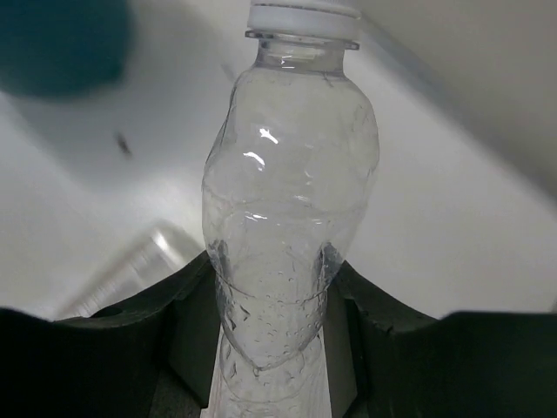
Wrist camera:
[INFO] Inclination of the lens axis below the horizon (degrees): 80
